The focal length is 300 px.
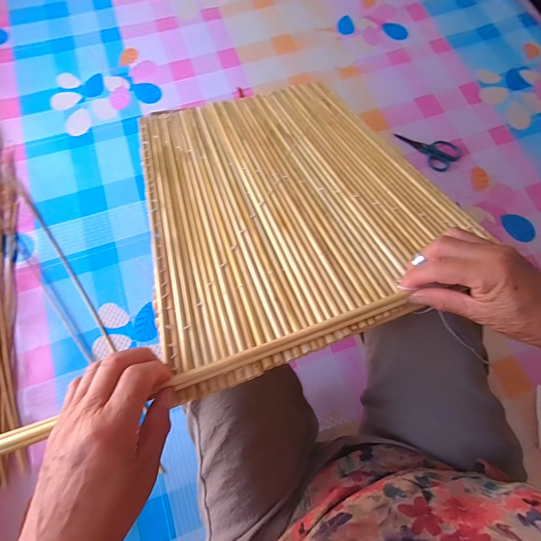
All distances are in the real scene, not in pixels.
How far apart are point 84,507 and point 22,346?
0.664 meters

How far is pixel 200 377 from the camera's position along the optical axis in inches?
9.98

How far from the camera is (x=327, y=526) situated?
257 millimetres

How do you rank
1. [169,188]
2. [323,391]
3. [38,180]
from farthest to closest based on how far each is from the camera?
[38,180] > [323,391] > [169,188]

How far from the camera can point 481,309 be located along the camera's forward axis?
0.799 ft

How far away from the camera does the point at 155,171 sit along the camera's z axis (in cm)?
42.4

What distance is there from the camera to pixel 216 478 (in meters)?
0.302

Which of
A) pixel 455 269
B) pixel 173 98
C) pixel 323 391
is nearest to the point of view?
pixel 455 269

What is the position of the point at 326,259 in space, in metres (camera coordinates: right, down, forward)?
(0.060, -0.012, 0.323)

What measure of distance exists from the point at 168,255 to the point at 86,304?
0.482 meters

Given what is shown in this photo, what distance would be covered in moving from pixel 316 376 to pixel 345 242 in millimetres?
419

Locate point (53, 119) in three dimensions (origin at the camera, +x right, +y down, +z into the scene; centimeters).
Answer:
(-57.9, -40.4, 81.2)

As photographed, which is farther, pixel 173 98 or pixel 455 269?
pixel 173 98

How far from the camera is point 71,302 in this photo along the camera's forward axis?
0.689m

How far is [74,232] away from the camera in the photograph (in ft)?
2.424

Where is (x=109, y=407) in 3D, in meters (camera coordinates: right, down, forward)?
(-0.102, 0.086, 0.191)

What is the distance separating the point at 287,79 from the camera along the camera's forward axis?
0.874 meters

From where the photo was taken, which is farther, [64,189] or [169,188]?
[64,189]

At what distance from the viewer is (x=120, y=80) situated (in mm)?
852

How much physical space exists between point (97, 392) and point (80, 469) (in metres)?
0.043

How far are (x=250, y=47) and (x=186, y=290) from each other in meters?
0.909

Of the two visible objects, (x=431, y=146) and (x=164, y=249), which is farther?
(x=431, y=146)

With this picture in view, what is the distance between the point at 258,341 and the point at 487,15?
1.273 meters
